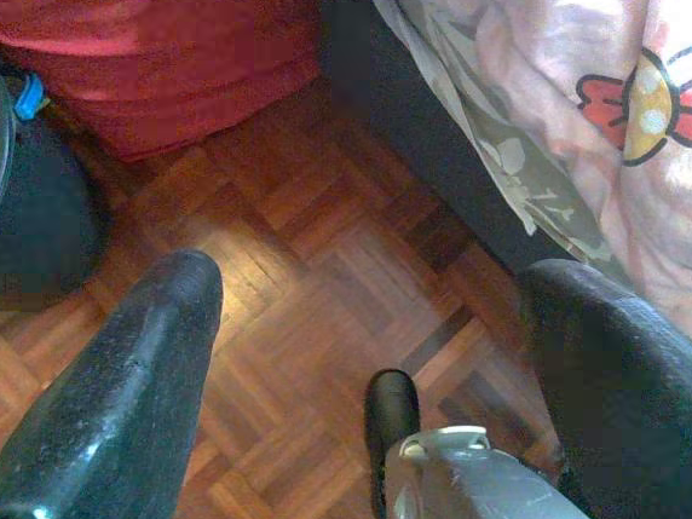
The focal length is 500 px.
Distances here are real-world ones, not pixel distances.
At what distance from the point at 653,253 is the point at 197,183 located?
1.877 ft

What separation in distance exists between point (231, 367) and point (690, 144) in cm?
56.2

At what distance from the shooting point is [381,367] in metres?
0.674

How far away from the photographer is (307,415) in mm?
660

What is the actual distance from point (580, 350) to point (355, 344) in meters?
0.607

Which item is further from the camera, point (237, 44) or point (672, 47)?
point (237, 44)

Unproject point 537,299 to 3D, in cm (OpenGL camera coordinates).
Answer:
(3.7, -0.8, -9.5)

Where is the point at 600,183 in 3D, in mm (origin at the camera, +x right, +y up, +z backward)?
(188, 57, -365)

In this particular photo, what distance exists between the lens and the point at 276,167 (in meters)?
0.714

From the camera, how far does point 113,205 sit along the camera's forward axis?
693mm

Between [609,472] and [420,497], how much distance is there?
249mm

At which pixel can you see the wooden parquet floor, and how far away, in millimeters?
[309, 254], 696 millimeters

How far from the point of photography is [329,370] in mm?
671

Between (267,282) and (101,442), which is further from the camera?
(267,282)

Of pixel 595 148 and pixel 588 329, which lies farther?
pixel 595 148

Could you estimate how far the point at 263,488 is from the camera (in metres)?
0.642

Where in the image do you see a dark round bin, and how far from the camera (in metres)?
(16,206), 0.417 metres

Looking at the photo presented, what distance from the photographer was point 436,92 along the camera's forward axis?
47.9cm

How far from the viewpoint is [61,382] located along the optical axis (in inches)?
2.38
